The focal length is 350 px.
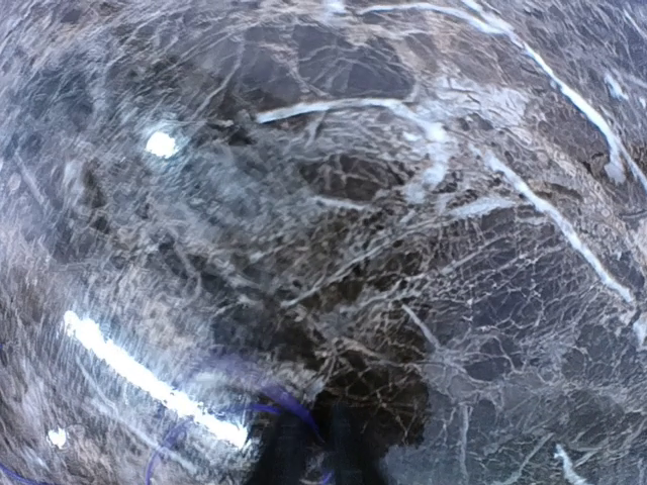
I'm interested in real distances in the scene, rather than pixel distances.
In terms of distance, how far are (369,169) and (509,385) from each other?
0.081m

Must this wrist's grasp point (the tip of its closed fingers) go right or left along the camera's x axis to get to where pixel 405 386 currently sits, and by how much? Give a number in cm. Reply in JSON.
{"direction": "right", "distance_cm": 2.7}

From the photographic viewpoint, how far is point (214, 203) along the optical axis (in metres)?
0.097

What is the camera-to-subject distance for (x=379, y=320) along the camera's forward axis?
0.095 m

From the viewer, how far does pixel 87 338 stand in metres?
0.102

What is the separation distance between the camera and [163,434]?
101 mm

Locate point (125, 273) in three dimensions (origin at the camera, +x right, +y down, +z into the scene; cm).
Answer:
(-6.0, 1.0, 10.0)

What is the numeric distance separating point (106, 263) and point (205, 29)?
0.084 m

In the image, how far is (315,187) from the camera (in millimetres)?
95

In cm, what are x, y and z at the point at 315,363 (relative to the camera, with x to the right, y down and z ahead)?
(0.1, 3.5, 9.6)

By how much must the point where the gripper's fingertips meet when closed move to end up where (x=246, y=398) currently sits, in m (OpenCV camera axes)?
(-0.021, -0.004, 0.005)

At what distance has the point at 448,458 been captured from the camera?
0.310ft

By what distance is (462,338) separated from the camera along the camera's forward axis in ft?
0.306

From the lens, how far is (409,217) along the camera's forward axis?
0.307ft

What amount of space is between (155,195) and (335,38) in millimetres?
73

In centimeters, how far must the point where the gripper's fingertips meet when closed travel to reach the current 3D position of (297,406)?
0.7

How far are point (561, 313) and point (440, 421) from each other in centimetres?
5.2

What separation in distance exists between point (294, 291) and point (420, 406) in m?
0.053

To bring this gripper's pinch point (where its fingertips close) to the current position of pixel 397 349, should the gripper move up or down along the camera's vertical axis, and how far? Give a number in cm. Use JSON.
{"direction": "up", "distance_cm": 2.1}

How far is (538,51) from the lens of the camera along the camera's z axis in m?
0.088

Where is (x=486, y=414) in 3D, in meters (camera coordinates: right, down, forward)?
(0.056, 0.056, 0.093)
